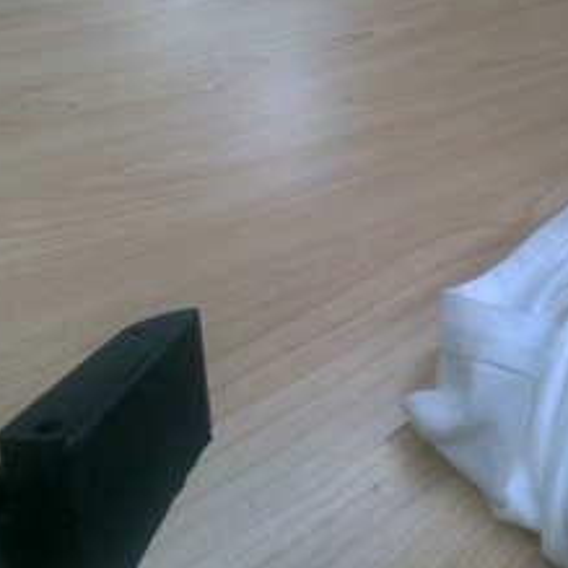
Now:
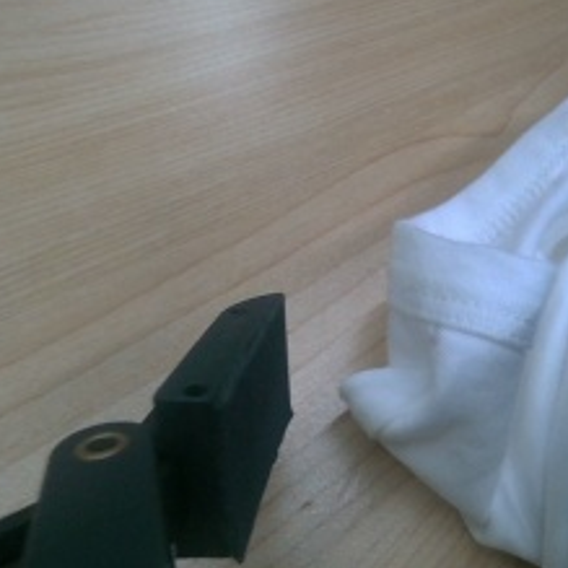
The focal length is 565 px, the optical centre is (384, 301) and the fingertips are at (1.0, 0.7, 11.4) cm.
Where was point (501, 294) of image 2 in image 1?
[517, 339]
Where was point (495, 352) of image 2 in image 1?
[511, 377]
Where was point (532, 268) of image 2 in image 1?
[538, 323]
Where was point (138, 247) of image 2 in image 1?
[258, 303]
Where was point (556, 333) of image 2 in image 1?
[558, 370]
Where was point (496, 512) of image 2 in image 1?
[511, 493]
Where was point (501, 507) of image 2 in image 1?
[515, 489]
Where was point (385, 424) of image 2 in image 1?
[433, 428]
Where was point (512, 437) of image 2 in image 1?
[523, 438]
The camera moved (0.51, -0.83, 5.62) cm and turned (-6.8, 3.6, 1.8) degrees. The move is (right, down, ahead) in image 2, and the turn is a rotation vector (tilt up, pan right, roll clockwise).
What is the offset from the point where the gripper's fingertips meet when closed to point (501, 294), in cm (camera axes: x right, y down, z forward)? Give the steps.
Match in image 1: (517, 339)
Lens distortion: small
Without the rotation = (517, 339) rotated by (6.8, -3.6, -1.8) degrees = (480, 268)
Shift in y = 268 − 294 = -26 px
Pixels from centre = 268 − 301 = -33 px
Depth = (focal length × move down − pixels from centre × move ahead) / shift = (565 × (-0.83) − (-33) × 5.62) / (-26) = (-468.95 − (-185.46)) / (-26) = -283.49 / (-26) = 10.9 cm
Right of the camera = (x − centre x) × depth / focal length = (501 − 384) × 10.9 / 565 = 2.3 cm
Down from the camera = (y − centre y) × depth / focal length = (294 − 301) × 10.9 / 565 = -0.1 cm
From the fingertips = (right, down, depth) − fingertips = (2.3, -0.1, 10.9) − (1.0, 0.7, 11.4) = (1.3, -0.8, -0.5) cm
Is that point where the fingertips would close? yes
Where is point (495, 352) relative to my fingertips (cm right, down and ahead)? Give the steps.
Match in image 1: (511, 377)
Lens distortion: small
Without the rotation = (511, 377) rotated by (6.8, -3.6, -1.8) degrees = (474, 306)
Shift in y = 306 − 352 = -46 px
Pixels from centre = 306 − 301 = 5 px
Depth = (focal length × move down − pixels from centre × move ahead) / shift = (565 × (-0.83) − 5 × 5.62) / (-46) = (-468.95 − 28.1) / (-46) = -497.05 / (-46) = 10.8 cm
Right of the camera = (x − centre x) × depth / focal length = (495 − 384) × 10.8 / 565 = 2.1 cm
Down from the camera = (y − centre y) × depth / focal length = (352 − 301) × 10.8 / 565 = 1.0 cm
From the fingertips = (right, down, depth) − fingertips = (2.1, 1.0, 10.8) − (1.0, 0.7, 11.4) = (1.1, 0.3, -0.6) cm
Is that point where the fingertips would close? yes
